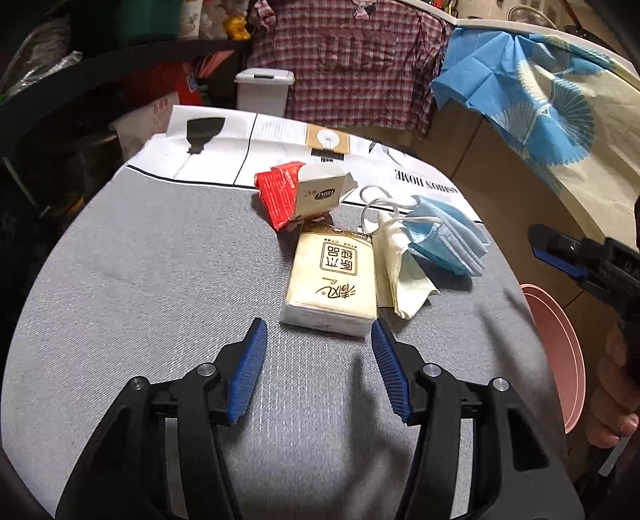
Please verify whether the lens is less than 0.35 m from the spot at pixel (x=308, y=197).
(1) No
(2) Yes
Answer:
2
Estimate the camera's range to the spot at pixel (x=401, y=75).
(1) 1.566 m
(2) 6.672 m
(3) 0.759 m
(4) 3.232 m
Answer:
3
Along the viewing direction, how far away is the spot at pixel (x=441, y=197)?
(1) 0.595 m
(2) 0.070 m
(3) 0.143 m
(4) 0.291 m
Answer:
4
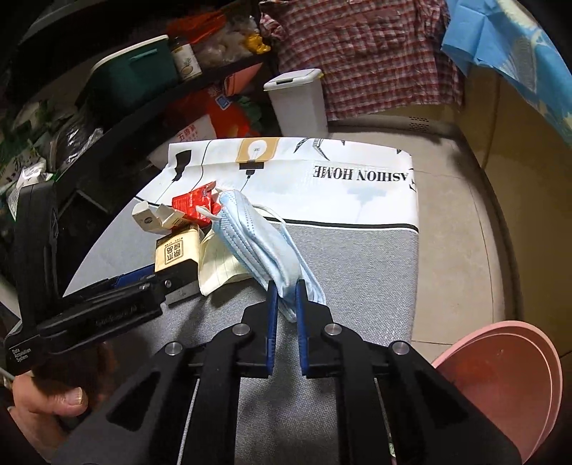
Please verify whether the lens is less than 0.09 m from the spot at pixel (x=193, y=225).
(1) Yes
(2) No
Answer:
2
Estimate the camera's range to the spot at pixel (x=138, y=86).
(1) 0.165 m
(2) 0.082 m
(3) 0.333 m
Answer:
3
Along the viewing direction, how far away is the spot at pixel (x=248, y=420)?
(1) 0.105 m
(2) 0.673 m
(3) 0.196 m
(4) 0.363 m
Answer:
1
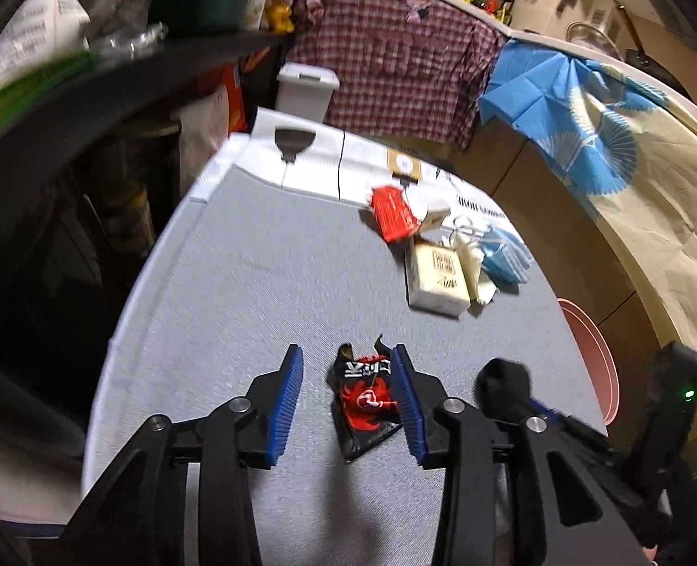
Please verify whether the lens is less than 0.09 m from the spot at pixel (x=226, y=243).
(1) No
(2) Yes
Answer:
1
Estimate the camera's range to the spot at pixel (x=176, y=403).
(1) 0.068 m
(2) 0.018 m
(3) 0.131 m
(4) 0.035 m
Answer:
3
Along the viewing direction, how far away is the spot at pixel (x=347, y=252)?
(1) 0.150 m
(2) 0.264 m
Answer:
2
